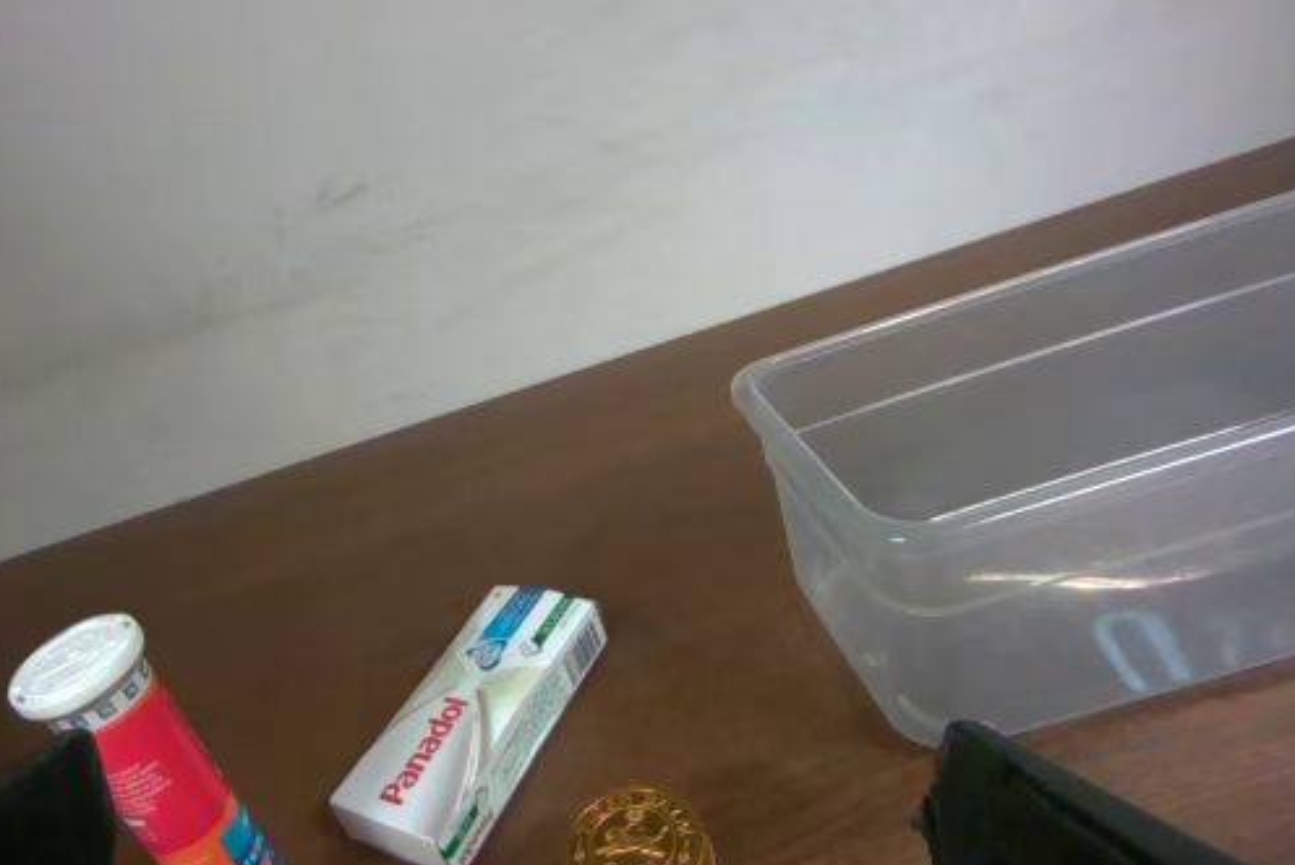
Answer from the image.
[request] Would someone who claims the white cap @ (x=74, y=667) lies left of the image centre be mistaken?
[reply] no
[request] In a list sorted by increasing x-coordinate, would an object exactly at the image centre come after or before the box @ (x=424, y=795)?
[reply] after
[request] Splitting the photo down the middle, which half would be wrong to throw away if the white cap @ (x=74, y=667) is needed, left or right?
[reply] left
